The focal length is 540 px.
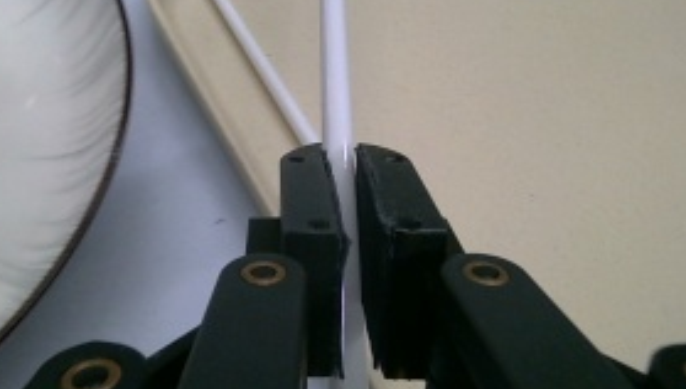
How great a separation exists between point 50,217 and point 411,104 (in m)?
0.117

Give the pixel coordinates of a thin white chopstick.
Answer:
(328, 13)

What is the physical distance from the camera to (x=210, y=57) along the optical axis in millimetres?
165

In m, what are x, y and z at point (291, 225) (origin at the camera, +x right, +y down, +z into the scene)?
(-0.008, 0.004, 0.078)

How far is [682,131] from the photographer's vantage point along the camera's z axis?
21.8cm

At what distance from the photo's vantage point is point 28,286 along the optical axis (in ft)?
0.348

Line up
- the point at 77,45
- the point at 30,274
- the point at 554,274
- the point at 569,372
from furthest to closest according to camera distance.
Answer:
1. the point at 554,274
2. the point at 77,45
3. the point at 30,274
4. the point at 569,372

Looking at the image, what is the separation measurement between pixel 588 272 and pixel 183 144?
13.3 centimetres

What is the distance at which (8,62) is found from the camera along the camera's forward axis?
0.140 meters

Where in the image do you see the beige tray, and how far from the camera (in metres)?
(564,72), 0.211 metres

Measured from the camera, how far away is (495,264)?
3.03 inches

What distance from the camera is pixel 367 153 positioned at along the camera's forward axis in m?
0.099

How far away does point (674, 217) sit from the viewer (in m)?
0.198

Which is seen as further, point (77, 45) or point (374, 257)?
point (77, 45)

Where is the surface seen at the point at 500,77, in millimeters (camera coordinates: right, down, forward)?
(57, -43, 200)

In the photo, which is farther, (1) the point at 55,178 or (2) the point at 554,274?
(2) the point at 554,274

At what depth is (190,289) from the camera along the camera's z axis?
0.455ft

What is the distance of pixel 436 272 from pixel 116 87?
8.9 cm

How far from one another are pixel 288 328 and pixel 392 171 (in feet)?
0.134
